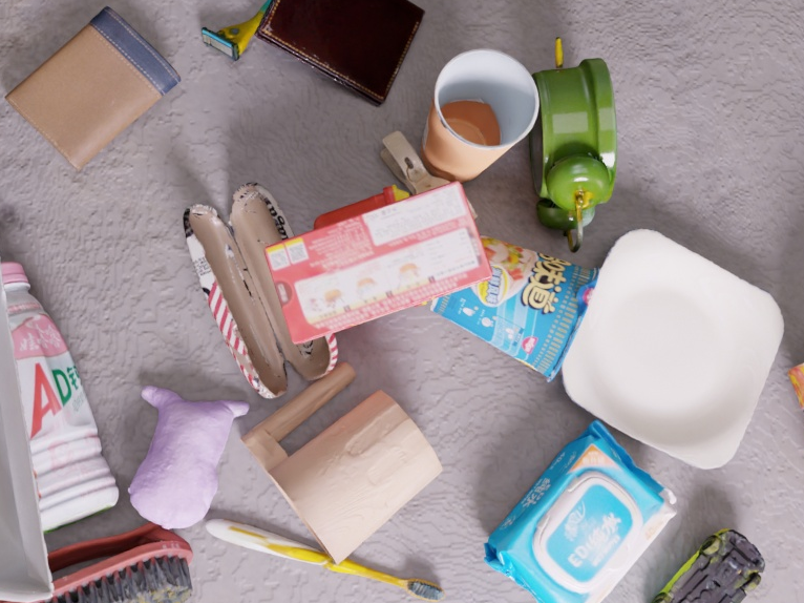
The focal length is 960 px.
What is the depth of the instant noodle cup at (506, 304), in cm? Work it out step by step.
Opposite edges: (432, 300), (556, 375)
Actual span across the line of sight ≈ 11.4 cm
Apparent span = √((556 − 432)² + (375 − 300)²) = 145 px
Depth = focal length × actual span ÷ apparent span = 960 × 11.4 ÷ 145 = 75.5 cm
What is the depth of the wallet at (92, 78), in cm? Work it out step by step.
Opposite edges: (40, 133), (146, 39)
Actual span across the line of sight ≈ 11.4 cm
Apparent span = √((146 − 40)² + (133 − 39)²) = 142 px
Depth = focal length × actual span ÷ apparent span = 960 × 11.4 ÷ 142 = 77.1 cm
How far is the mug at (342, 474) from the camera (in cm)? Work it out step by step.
Opposite edges: (296, 395), (390, 519)
Actual span across the line of sight ≈ 11.7 cm
Apparent span = √((390 − 296)² + (519 − 395)²) = 156 px
Depth = focal length × actual span ÷ apparent span = 960 × 11.7 ÷ 156 = 72.0 cm
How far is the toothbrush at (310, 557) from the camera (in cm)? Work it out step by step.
Opposite edges: (205, 524), (444, 593)
Actual span across the line of sight ≈ 18.9 cm
Apparent span = √((444 − 205)² + (593 − 524)²) = 249 px
Depth = focal length × actual span ÷ apparent span = 960 × 18.9 ÷ 249 = 72.9 cm
